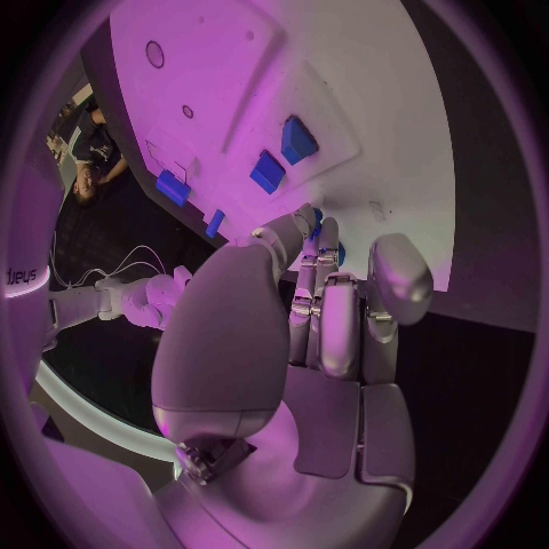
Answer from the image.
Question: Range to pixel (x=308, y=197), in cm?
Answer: Estimated at 13.2 cm.

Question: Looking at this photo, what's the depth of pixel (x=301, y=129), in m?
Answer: Depth: 0.073 m.

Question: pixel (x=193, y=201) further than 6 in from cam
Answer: yes

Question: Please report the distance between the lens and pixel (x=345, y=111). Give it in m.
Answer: The depth is 0.060 m.

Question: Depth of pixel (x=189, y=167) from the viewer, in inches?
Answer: Depth: 6.0 in.

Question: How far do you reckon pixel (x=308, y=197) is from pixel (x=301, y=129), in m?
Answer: The distance is about 0.062 m.

